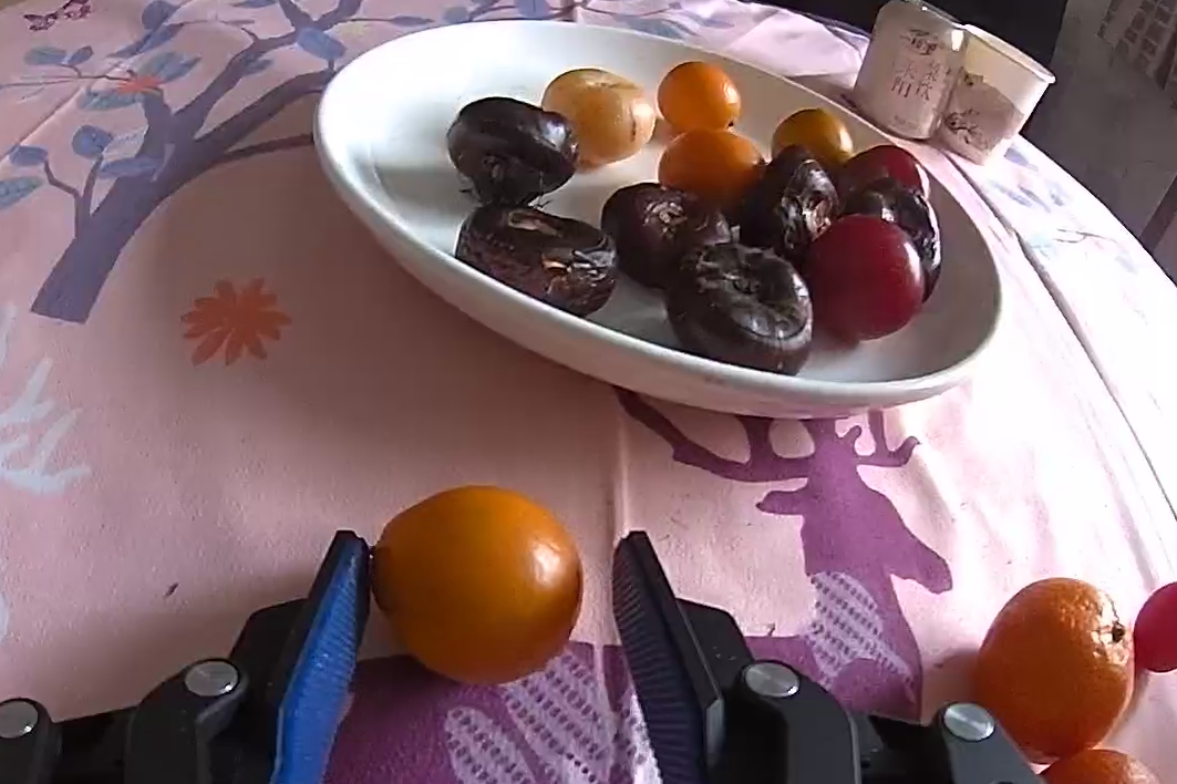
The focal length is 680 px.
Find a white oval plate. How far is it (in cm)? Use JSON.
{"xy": [390, 106], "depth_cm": 24.3}
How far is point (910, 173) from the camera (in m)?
0.22
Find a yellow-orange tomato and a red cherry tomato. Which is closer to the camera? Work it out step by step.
Yellow-orange tomato: at (476, 576), depth ≈ 10.8 cm
Red cherry tomato: at (864, 271), depth ≈ 17.8 cm
Depths: 10.8 < 17.8
Answer: yellow-orange tomato
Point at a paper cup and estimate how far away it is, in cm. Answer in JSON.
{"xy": [999, 86], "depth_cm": 32.0}
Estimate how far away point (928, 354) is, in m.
0.18
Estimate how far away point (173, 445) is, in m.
0.15
